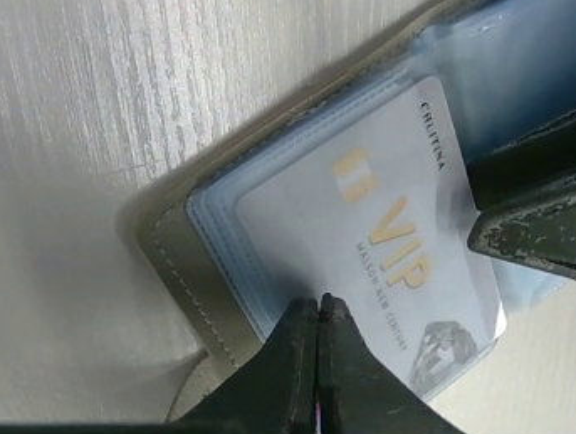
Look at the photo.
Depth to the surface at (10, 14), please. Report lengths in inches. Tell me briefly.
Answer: Close to 4.2 inches.
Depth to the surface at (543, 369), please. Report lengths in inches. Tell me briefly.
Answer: Close to 9.4 inches.
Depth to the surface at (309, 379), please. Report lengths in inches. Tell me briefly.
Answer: Close to 3.8 inches.
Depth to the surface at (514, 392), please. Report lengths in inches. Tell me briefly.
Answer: Close to 9.2 inches.
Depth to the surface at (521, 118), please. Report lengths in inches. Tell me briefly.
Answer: Close to 6.5 inches.
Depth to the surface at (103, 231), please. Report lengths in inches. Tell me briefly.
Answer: Close to 5.0 inches.
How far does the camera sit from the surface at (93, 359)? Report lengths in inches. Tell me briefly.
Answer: Roughly 5.3 inches from the viewpoint.
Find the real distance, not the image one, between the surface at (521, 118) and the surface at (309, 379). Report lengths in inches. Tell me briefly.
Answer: Roughly 4.0 inches in a straight line.
